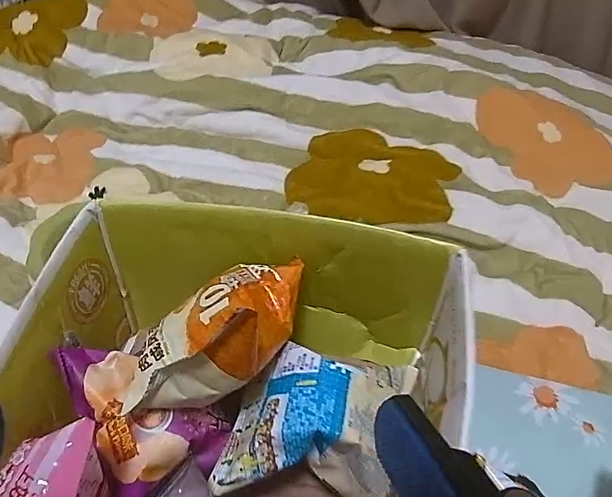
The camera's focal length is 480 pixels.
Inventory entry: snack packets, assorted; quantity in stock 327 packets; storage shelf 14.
Check which of pixel x=386, y=132 and pixel x=350, y=468 is farther from the camera. Pixel x=386, y=132.
When you look at this photo, can you tell me which of the two, pixel x=306, y=391 or pixel x=479, y=195, is positioned farther away from the camera that took it? Pixel x=479, y=195.
Need the closer of the green-and-white striped quilt located at x=262, y=114 and pixel x=484, y=254 to the camera. Pixel x=484, y=254.
depth of the point located at x=568, y=406
I need it in inches. About 13.6 inches.
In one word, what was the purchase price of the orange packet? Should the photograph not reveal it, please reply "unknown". Unknown
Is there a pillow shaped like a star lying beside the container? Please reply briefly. No, there is not.
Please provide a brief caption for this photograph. Packaged snacks in an open box
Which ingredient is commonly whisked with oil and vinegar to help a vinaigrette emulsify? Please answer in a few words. Mustard
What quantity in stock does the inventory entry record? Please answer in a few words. 327 packets
